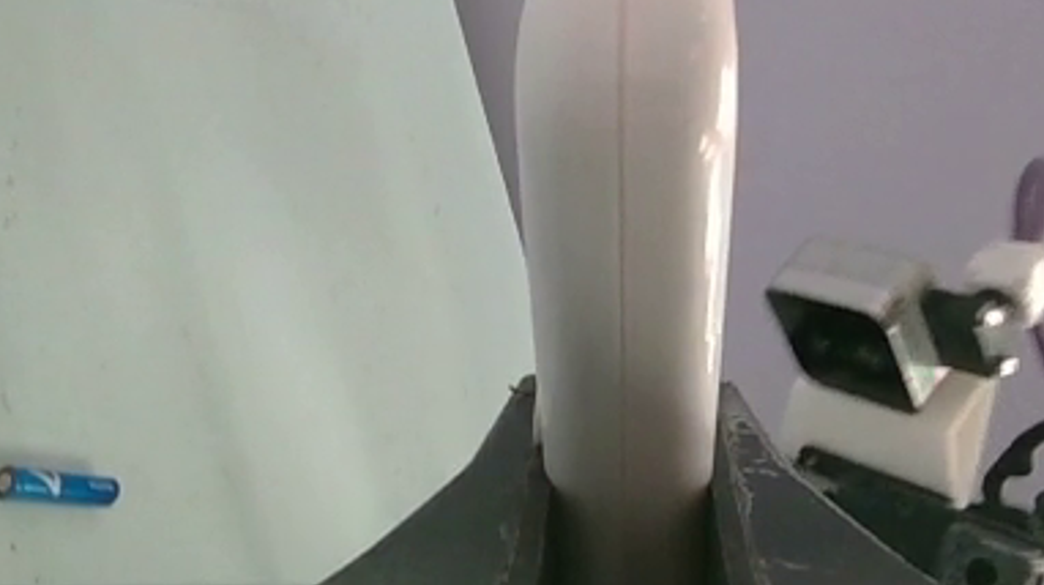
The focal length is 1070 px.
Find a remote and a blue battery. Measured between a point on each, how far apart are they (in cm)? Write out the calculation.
Remote: at (627, 184), depth: about 8.7 cm
Blue battery: at (53, 485), depth: about 34.6 cm
Gap in the image plane: about 21.0 cm
Depth gap = 34.6 - 8.7 = 25.9 cm
Straight-line distance = sqrt(gap in the image plane^2 + depth gap^2) = sqrt(21.0^2 + 25.9^2) = 33.3 cm
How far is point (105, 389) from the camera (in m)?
0.391
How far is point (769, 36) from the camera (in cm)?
85.1
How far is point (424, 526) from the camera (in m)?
0.095
